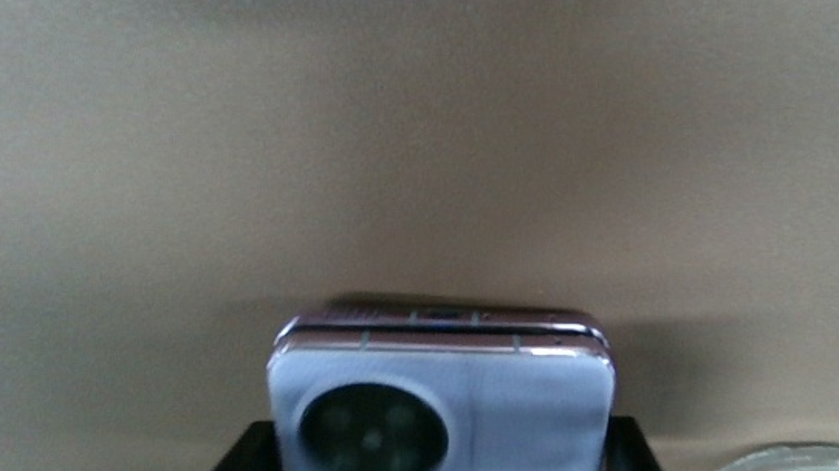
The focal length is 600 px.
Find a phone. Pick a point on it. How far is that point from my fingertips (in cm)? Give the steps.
Where the fingertips would meet: pixel (444, 433), depth ≈ 16.4 cm
Phone: pixel (440, 428), depth ≈ 12.8 cm
Ahead = object depth - fingertip depth = 12.8 - 16.4 = -3.6 cm
Right of the fingertips ≈ 0.2 cm
Down from the fingertips ≈ -1.4 cm
Total distance = √(ahead² + right² + down²) = √((-3.6)² + 0.2² + (-1.4)²) = 3.9 cm
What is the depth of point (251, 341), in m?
0.14
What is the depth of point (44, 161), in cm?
12.5
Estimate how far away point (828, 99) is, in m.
0.10
